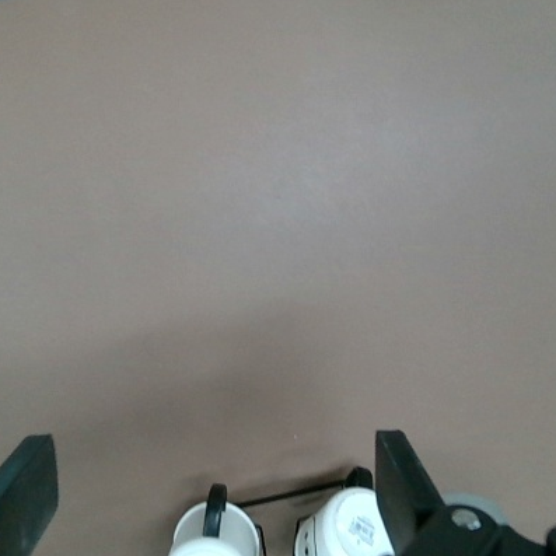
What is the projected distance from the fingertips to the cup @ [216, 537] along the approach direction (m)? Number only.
0.330
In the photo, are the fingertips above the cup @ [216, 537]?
yes
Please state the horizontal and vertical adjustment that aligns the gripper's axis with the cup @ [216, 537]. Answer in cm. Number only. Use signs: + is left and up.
(+2.1, -26.3)
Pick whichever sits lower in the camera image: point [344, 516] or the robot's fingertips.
point [344, 516]
